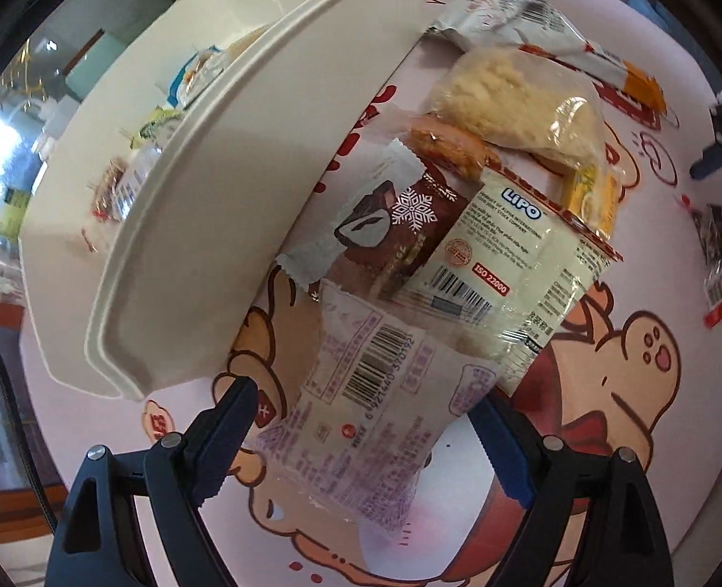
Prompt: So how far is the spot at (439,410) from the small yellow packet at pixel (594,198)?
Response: 11.9 centimeters

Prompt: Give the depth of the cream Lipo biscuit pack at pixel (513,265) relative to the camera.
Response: 10.0 centimeters

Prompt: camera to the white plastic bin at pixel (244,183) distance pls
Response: 9.7 centimeters

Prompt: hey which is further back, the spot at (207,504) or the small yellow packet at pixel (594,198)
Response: The spot at (207,504)

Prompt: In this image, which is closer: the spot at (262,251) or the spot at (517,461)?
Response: The spot at (517,461)

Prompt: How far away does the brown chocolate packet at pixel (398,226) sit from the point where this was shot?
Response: 11.9 centimeters

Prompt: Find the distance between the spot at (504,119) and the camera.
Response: 10.5 centimeters

